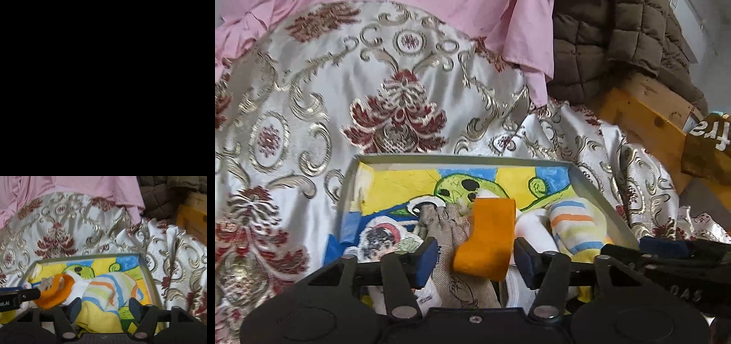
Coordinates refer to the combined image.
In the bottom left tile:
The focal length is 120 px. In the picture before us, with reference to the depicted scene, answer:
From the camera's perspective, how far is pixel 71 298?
0.22m

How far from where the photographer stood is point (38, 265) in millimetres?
374

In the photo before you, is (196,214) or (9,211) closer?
(196,214)

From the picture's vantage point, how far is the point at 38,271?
362 mm

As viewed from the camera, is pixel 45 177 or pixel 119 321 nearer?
pixel 119 321

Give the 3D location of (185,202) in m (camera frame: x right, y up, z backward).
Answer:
(0.347, 0.254, -0.394)

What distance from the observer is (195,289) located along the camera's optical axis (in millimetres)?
204

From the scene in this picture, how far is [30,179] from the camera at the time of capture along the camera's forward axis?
2.173 feet

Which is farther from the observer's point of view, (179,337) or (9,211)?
(9,211)

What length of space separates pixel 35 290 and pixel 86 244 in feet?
1.00

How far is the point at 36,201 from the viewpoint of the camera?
0.52 metres

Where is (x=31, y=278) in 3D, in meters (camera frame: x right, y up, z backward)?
(-0.225, -0.054, -0.334)

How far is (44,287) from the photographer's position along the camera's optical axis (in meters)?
0.26

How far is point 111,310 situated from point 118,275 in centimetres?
8.2

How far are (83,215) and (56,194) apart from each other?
0.24 meters

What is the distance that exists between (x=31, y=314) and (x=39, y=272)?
33.0 cm

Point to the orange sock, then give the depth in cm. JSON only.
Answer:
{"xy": [57, 292], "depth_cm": 22.6}

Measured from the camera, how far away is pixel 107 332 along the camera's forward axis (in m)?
0.16
